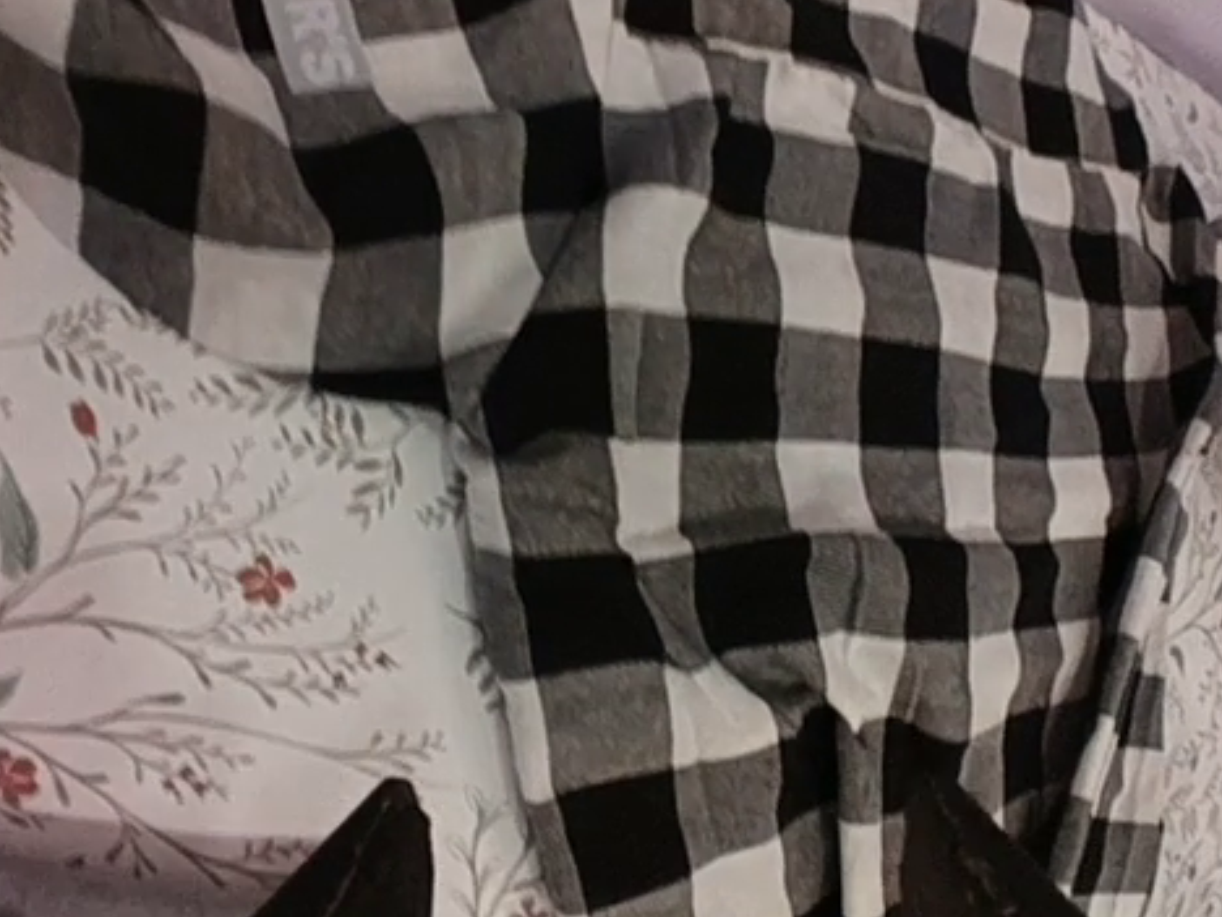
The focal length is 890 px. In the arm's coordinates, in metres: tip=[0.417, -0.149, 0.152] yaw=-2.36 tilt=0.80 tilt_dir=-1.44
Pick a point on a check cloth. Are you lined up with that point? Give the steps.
Check cloth: pixel (711, 168)
Where the gripper would land if lowered straight down: (364, 646)
Error right in the image ~ 0.105 m
Error up in the image ~ 0.151 m
Image right, in the arm's axes = (cos(yaw), sin(yaw)) = (cos(-2.36), sin(-2.36)) = (-0.710, -0.704)
Image up, in the arm's axes = (-sin(yaw), cos(yaw)) = (0.704, -0.710)
Move = error right * image right + error up * image up = 0.105 * (-0.710, -0.704) + 0.151 * (0.704, -0.710) = (0.032, -0.181) m
New position = tip + move = (0.417, -0.149) + (0.032, -0.181) = (0.449, -0.330) m
Distance to move = sqrt(0.032**2 + (-0.181)**2) = 0.184 m
Lined up (within 0.02 m)? 0.184 >= 0.02, so no
